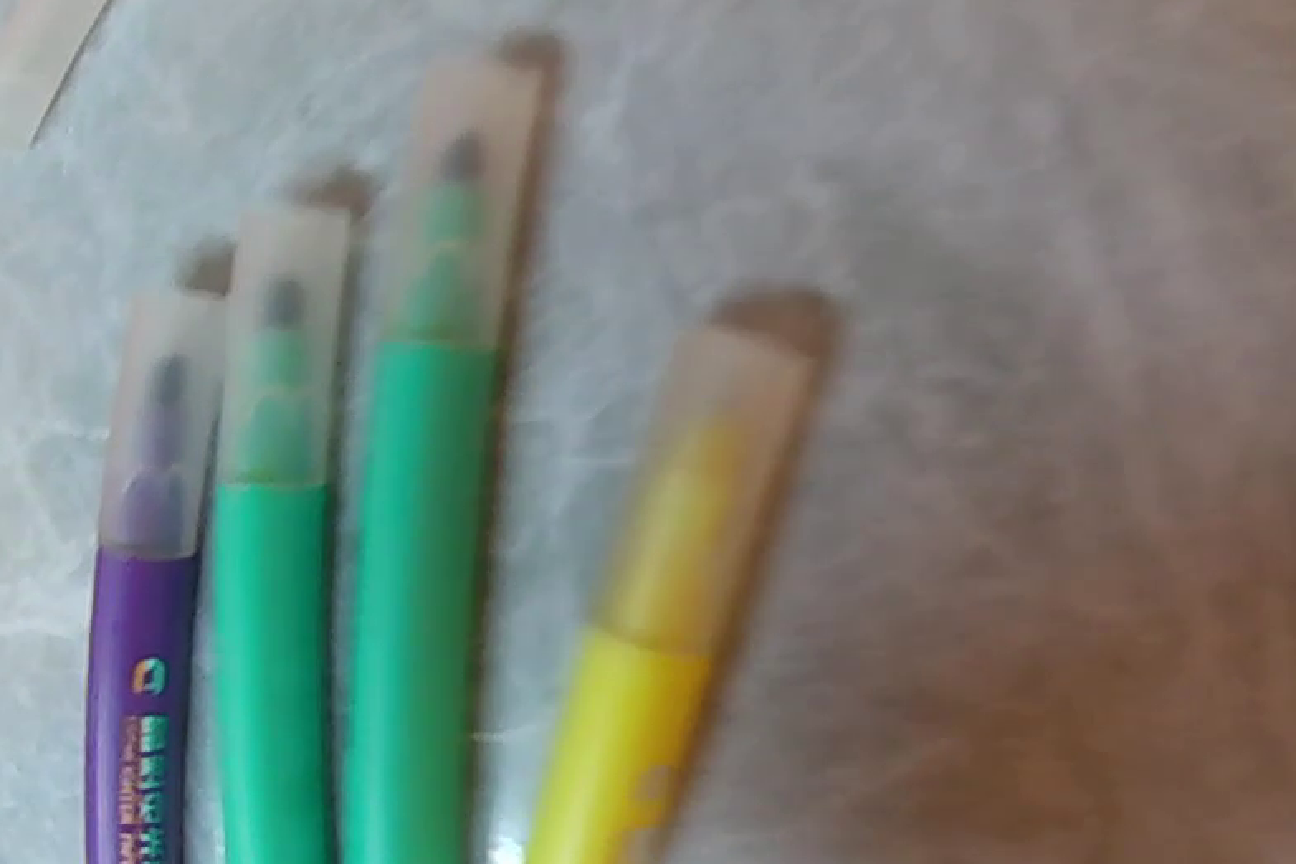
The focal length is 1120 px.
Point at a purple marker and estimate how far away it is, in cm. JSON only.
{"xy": [166, 403], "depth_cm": 13.6}
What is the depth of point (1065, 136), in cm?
12.5
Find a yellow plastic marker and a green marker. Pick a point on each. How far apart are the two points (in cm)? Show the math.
Yellow plastic marker: pixel (733, 397), depth ≈ 13.1 cm
Green marker: pixel (262, 544), depth ≈ 12.8 cm
Offset across the image ≈ 6.2 cm
Depth offset = 13.1 - 12.8 = 0.3 cm
Total distance = √(offset across the image² + depth offset²) = √(6.2² + 0.3²) = 6.2 cm
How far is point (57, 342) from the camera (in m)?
0.142
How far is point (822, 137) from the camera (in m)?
0.128
